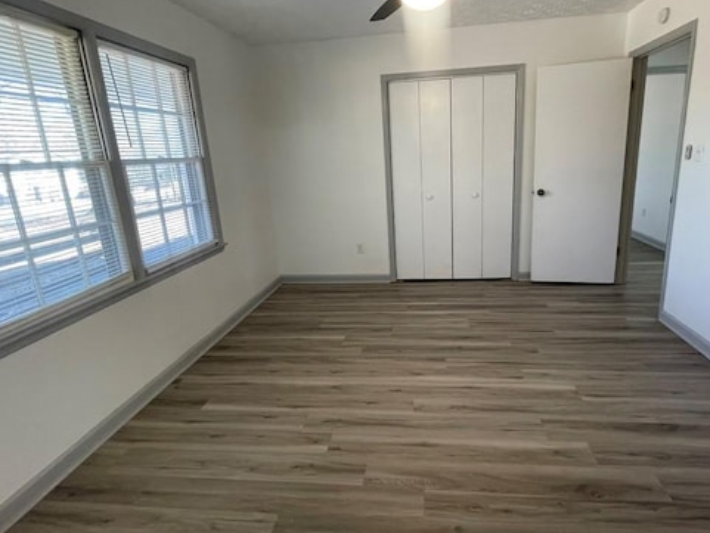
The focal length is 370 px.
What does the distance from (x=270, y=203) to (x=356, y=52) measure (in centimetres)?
179

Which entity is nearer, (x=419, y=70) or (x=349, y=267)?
(x=419, y=70)

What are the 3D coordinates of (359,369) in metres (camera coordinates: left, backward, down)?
(-0.05, -2.57, 0.68)

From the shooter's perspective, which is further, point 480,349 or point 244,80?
point 244,80

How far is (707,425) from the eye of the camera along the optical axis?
5.83 ft

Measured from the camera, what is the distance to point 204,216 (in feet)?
10.3

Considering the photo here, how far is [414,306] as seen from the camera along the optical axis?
11.5ft

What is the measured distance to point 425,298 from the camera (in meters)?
3.65

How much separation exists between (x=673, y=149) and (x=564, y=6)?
2.91 metres

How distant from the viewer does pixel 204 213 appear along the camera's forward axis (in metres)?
3.15

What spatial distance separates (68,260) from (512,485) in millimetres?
2353

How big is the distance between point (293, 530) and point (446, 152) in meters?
3.24

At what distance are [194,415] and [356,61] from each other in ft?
10.7

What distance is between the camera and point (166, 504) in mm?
1751

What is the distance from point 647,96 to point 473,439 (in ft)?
17.4

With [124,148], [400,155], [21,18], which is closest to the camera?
[21,18]

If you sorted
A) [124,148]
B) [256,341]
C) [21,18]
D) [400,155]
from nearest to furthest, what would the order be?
1. [21,18]
2. [124,148]
3. [256,341]
4. [400,155]

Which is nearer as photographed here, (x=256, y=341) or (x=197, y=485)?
(x=197, y=485)

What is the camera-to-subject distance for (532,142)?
11.3 ft

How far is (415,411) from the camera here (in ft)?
6.94

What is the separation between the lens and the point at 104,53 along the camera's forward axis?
221 cm

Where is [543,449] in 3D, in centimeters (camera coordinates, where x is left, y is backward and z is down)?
(-90, -176, 86)

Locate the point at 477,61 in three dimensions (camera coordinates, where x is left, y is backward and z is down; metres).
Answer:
(-1.17, -3.31, -1.94)
